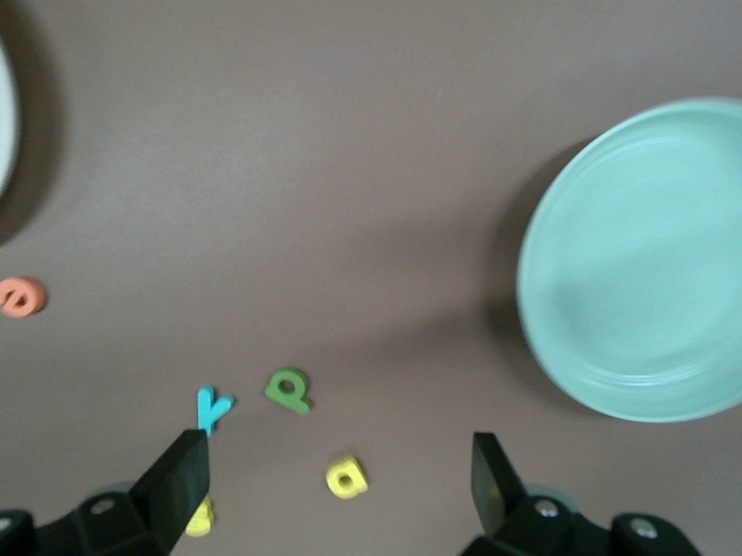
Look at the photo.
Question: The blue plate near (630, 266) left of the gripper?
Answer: No.

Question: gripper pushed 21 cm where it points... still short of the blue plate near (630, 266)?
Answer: No.

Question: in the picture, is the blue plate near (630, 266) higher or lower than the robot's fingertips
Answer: Higher.

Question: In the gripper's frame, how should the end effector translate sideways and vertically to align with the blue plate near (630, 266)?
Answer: Right by 17.9 cm, up by 5.3 cm.

